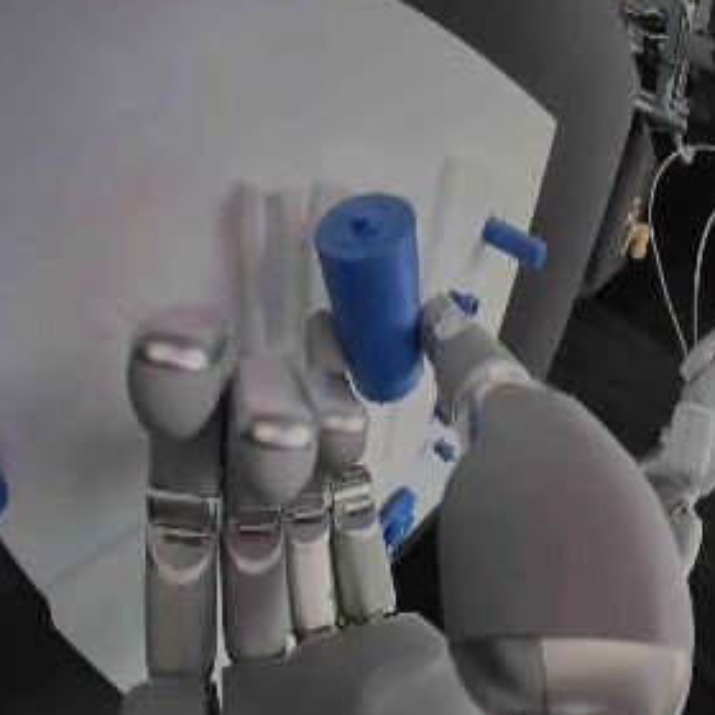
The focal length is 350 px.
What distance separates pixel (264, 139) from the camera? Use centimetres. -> 11.0 centimetres
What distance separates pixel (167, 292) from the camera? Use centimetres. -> 10.7 centimetres
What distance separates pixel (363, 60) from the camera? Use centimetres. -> 12.0 centimetres
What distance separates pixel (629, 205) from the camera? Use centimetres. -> 112.9 centimetres
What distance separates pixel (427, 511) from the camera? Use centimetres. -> 42.3 centimetres
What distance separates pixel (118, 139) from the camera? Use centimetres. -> 8.0 centimetres
